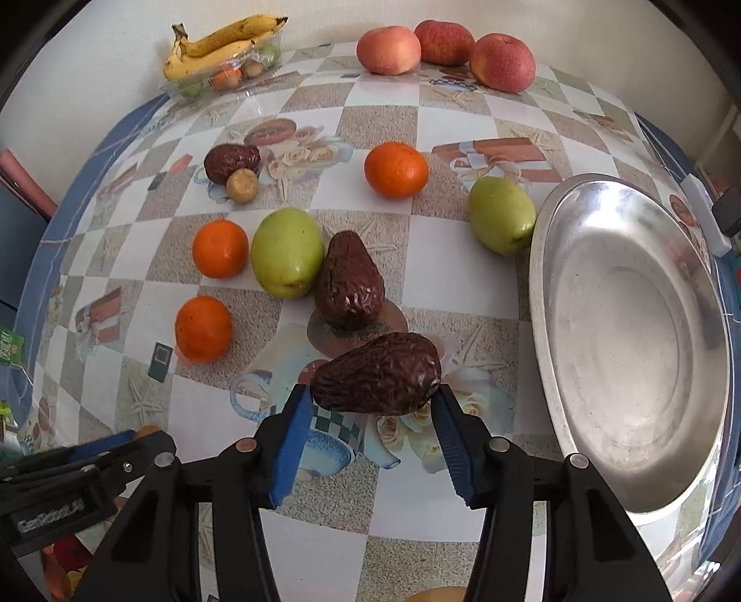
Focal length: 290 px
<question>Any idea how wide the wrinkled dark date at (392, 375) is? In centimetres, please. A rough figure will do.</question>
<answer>About 3 centimetres</answer>
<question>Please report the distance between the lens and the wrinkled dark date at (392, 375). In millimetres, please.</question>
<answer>About 103 millimetres</answer>
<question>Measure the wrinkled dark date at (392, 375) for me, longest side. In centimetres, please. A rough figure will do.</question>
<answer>About 5 centimetres</answer>
